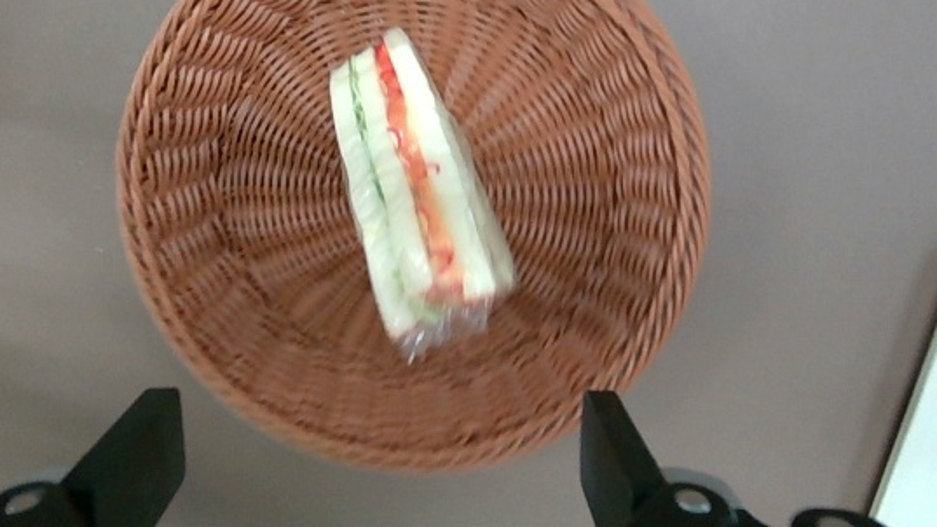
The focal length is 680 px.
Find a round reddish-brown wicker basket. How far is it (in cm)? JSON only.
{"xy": [208, 262], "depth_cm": 37.4}
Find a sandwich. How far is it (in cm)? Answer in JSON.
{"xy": [412, 194], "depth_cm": 28.6}
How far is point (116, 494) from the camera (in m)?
0.12
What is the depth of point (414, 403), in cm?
38.1
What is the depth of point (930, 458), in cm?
40.6
